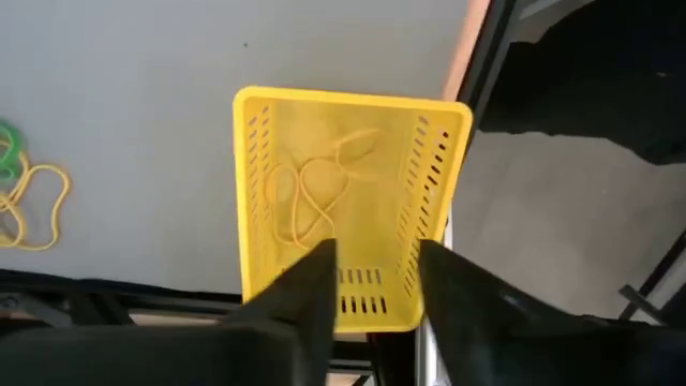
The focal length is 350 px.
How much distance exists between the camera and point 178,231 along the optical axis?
0.242 m

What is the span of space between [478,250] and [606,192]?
0.514m

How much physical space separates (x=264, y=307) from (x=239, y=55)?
173 millimetres

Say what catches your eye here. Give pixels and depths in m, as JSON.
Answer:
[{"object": "yellow basket", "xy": [348, 204], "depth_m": 0.245}]

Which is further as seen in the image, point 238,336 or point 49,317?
point 49,317

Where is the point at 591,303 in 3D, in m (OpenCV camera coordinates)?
(1.113, 0.489, 1.560)

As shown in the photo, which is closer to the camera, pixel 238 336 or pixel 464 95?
pixel 238 336

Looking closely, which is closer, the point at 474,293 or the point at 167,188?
the point at 474,293

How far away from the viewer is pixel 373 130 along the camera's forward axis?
0.221 m

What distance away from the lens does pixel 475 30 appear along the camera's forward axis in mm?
205

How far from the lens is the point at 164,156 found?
0.218 m

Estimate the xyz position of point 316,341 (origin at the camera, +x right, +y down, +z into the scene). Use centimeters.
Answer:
(-0.6, 3.0, 7.2)

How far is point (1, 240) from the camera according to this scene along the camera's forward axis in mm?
224

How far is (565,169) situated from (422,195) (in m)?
1.231

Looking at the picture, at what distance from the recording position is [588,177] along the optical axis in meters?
1.234

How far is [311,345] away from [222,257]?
0.207 metres

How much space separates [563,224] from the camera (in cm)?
131.9

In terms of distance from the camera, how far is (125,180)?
22.1 cm
